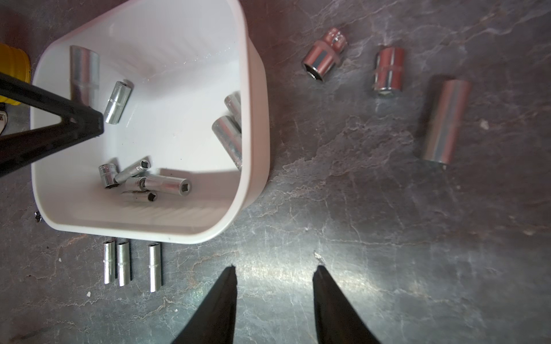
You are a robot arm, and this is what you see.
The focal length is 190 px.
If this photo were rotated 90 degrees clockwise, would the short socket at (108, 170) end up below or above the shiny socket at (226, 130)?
Above
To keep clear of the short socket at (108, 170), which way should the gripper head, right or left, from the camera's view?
Right
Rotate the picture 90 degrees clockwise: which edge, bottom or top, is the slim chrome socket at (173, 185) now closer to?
Top
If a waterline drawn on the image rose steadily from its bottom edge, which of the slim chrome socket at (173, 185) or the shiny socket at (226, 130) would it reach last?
The shiny socket
